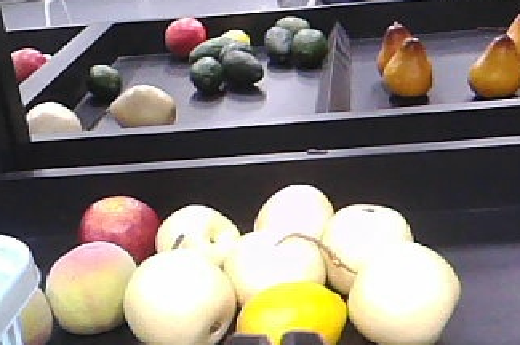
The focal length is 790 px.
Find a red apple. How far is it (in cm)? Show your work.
Pixel: (184, 31)
Edges: (168, 50), (198, 20)
Apparent size = √((198 - 168)² + (50 - 20)²) = 42 px
True size ≈ 8.0 cm
Depth = focal length · true size / apparent size = 790 · 8.0 / 42 = 150.5 cm
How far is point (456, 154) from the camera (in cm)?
80.4
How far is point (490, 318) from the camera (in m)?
0.637
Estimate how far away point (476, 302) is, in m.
0.659
